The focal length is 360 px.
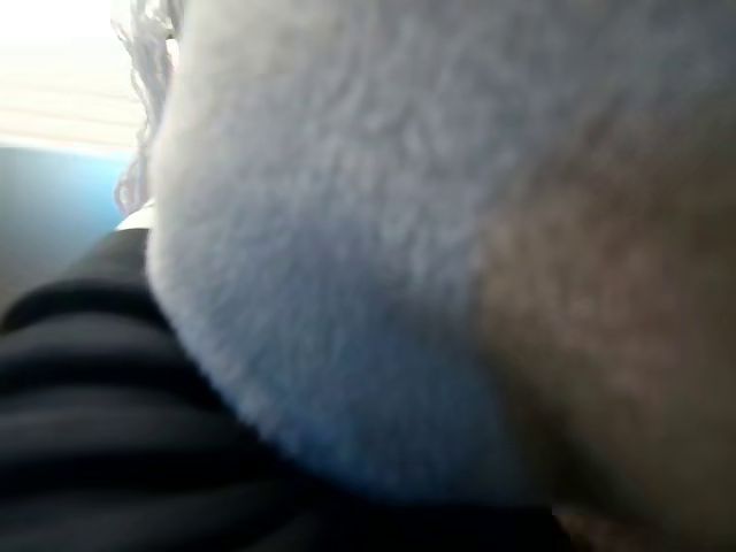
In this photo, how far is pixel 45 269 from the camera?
546mm
